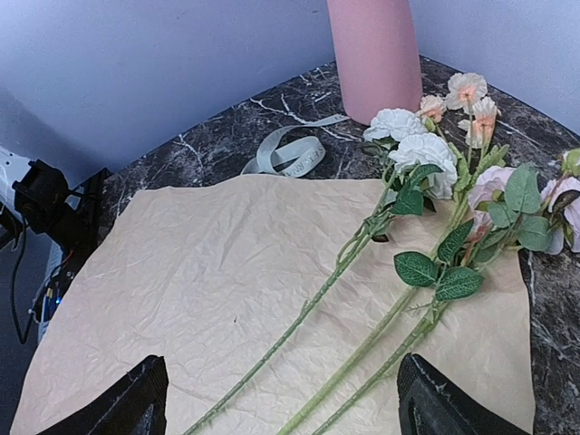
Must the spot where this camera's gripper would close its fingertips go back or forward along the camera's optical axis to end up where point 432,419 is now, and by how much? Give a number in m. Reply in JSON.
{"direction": "back", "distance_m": 0.026}

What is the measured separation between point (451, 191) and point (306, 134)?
0.779ft

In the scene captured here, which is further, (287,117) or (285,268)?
(287,117)

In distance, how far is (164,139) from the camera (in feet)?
2.064

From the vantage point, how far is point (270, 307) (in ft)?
0.940

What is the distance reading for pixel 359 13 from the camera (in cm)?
29.5

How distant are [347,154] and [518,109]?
0.963ft

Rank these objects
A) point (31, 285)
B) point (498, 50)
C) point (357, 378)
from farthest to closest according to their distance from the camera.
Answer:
point (31, 285)
point (498, 50)
point (357, 378)

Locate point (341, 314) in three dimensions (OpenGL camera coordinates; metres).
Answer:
(0.053, -0.085, -0.264)

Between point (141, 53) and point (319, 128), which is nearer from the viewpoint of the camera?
point (319, 128)

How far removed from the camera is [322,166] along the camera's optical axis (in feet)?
1.307

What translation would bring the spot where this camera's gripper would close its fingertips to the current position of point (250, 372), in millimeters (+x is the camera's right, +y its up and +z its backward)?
(-28, -82, -154)

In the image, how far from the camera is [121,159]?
0.617 metres

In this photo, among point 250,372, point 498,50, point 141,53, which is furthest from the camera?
point 141,53

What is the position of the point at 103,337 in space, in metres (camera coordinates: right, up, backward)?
(-0.216, -0.144, -0.315)

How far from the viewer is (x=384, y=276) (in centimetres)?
27.3

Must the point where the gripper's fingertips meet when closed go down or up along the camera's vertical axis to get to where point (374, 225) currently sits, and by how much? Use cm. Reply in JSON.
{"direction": "up", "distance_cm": 4.6}

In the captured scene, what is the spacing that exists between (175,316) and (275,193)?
18.5 cm

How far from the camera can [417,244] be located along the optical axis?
28.5 cm

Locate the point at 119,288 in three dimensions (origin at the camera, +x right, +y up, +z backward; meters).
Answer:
(-0.213, -0.092, -0.361)

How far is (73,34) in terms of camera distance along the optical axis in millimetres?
419

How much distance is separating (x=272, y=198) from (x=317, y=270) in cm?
11.6

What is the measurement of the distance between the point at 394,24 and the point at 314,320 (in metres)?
0.333

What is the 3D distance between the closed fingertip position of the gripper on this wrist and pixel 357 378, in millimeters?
160

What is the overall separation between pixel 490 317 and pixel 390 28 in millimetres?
319

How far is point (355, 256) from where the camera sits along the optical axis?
29.6cm

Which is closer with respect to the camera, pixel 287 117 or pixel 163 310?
pixel 163 310
